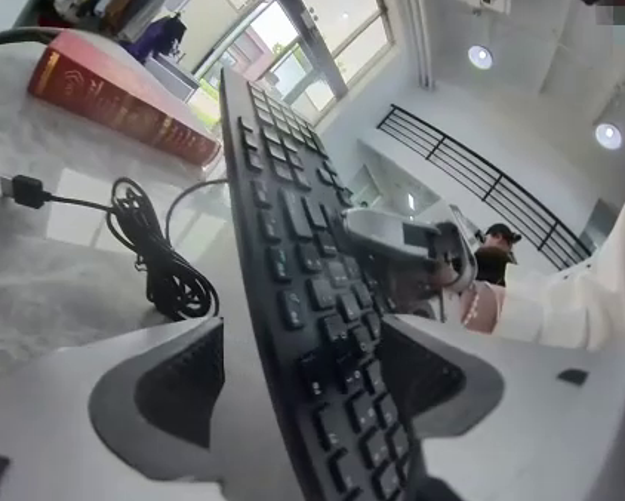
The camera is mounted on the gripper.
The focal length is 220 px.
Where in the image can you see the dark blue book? I can't tell, because I don't see any dark blue book.
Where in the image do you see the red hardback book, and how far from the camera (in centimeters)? (122, 107), 17 centimeters
